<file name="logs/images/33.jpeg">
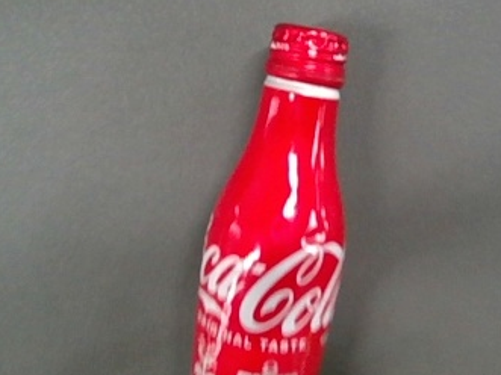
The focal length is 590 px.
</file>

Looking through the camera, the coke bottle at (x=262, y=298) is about 191 millimetres away.
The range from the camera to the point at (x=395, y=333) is 249 millimetres.
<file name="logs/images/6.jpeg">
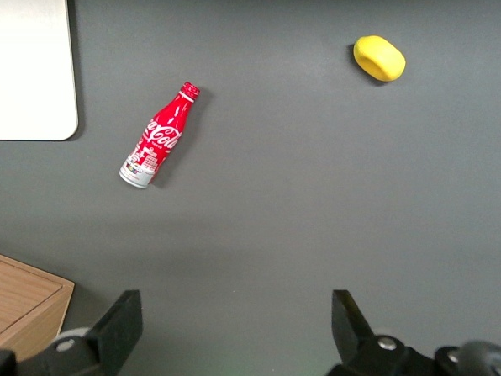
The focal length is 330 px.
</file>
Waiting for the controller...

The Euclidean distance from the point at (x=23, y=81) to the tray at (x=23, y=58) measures 37 millimetres.
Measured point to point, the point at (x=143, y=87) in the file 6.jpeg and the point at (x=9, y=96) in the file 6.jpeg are 233 millimetres apart.
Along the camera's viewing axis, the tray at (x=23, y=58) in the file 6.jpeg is 538 millimetres out.
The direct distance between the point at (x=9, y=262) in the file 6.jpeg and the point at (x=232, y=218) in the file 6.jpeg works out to 424 millimetres.
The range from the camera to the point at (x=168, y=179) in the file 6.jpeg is 569 millimetres.
